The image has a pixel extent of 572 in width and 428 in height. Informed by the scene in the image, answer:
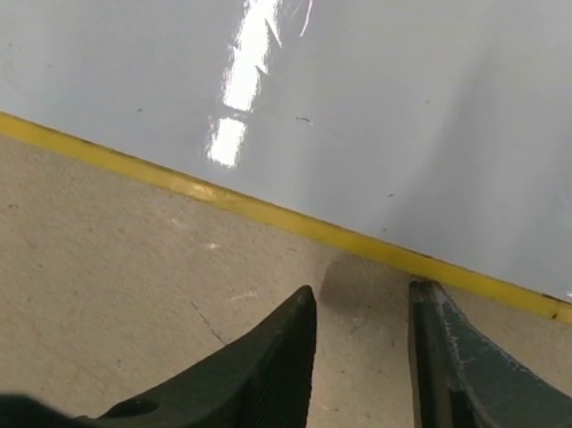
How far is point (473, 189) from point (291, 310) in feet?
0.17

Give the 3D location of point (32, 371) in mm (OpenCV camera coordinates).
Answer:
(-75, 48, 193)

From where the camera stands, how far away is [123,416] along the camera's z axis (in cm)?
7.4

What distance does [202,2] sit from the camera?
0.454 feet

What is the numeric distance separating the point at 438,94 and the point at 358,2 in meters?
0.03

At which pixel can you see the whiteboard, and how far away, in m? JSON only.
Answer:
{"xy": [496, 47], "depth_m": 0.120}

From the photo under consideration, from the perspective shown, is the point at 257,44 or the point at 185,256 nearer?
the point at 257,44

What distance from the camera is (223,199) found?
0.503 ft

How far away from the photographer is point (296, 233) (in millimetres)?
150

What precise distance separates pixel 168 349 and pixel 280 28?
96 millimetres

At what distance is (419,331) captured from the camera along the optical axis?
0.12 meters

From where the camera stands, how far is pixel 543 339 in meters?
0.14

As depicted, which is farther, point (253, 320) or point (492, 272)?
point (253, 320)

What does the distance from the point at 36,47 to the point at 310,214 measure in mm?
80

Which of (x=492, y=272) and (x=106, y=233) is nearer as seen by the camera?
(x=492, y=272)

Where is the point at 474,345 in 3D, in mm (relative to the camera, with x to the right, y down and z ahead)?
(32, 23, 95)

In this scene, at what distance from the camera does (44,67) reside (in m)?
0.16

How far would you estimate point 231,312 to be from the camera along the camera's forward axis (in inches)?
6.45
